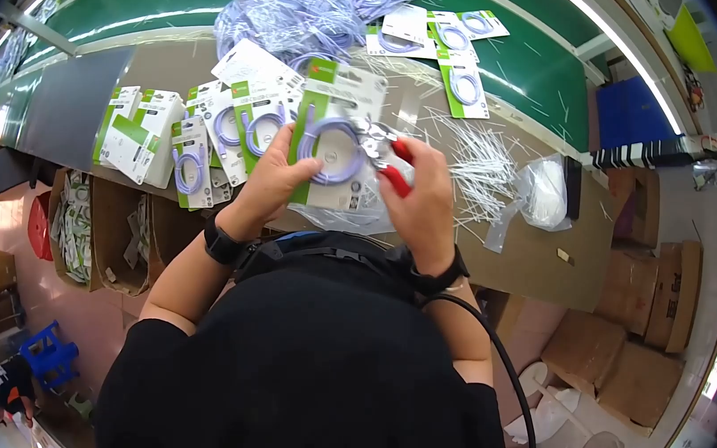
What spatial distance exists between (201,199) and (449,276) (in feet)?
1.496

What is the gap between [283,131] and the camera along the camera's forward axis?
0.287 meters

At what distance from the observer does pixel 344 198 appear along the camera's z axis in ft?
1.118

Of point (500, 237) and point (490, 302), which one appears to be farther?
point (490, 302)

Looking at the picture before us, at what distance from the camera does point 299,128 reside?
292 mm

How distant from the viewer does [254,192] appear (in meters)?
0.270

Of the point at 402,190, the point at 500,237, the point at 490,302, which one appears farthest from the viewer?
the point at 490,302

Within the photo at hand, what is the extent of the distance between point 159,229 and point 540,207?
1.144 m

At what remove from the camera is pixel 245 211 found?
271 millimetres

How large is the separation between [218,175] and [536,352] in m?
1.867

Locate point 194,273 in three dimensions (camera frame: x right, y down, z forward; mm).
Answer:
(-185, 54, 262)

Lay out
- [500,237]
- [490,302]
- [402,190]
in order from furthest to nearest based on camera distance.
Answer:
[490,302] → [500,237] → [402,190]

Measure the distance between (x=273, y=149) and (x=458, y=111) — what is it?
44.0cm

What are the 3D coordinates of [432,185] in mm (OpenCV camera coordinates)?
(72, -38, 259)

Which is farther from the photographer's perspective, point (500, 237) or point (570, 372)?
point (570, 372)

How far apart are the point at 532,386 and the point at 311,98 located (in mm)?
2028

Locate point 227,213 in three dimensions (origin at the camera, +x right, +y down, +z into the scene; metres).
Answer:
(-0.142, -0.013, 0.272)

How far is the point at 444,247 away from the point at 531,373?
177.1 centimetres

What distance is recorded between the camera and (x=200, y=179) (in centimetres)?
44.6

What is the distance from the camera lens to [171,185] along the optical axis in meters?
0.497

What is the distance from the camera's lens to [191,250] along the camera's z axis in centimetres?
27.4

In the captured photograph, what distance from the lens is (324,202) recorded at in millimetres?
335
